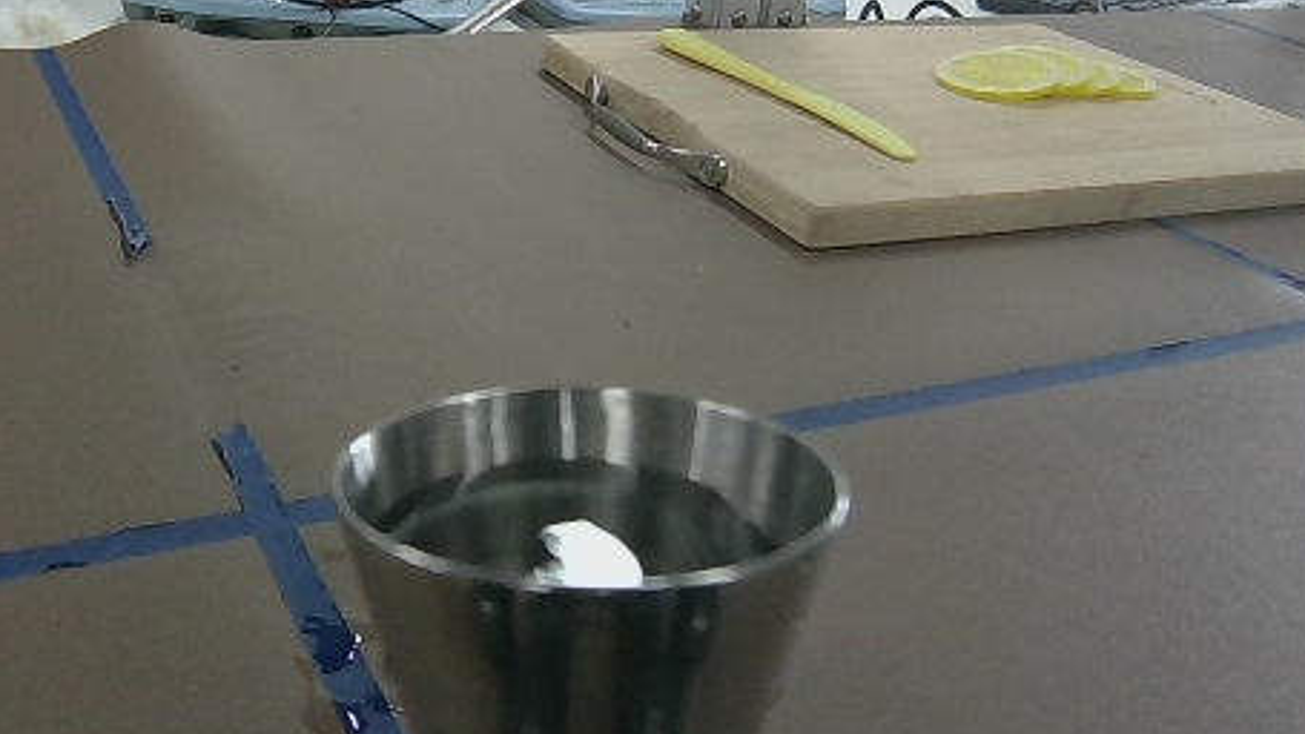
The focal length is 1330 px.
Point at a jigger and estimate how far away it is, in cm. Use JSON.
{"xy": [592, 623], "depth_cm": 10.8}
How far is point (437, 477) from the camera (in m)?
0.144
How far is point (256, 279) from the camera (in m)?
0.433
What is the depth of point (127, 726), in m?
0.251
